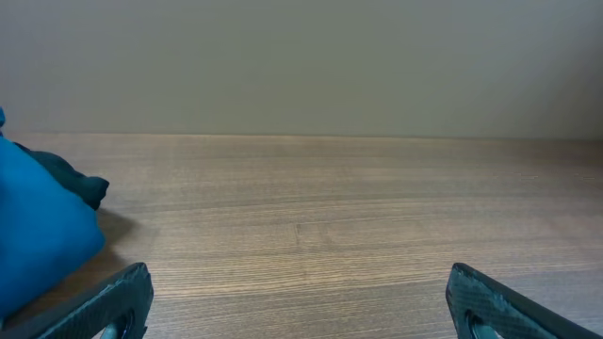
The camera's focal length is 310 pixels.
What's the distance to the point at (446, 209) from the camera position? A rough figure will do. About 45 centimeters.
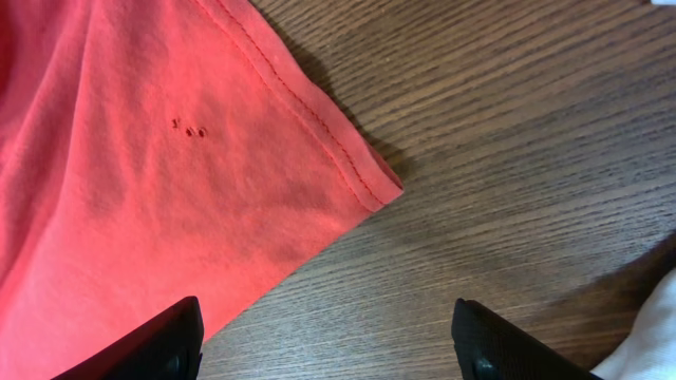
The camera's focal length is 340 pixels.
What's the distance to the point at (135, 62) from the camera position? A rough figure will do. About 15 centimeters.
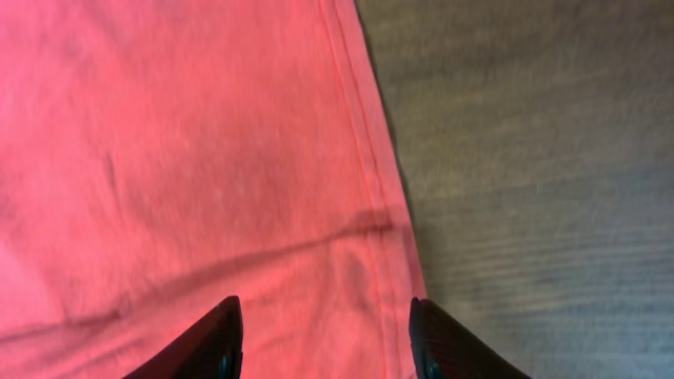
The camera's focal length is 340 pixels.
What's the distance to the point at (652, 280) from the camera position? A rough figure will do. About 13 centimeters.
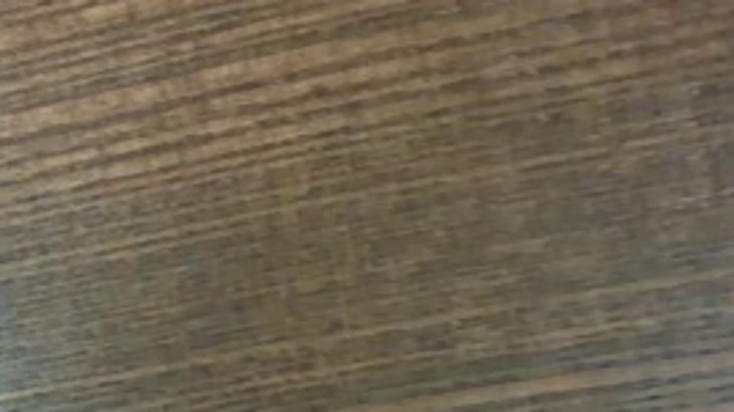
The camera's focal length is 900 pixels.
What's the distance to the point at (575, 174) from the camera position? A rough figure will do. About 11 centimeters.
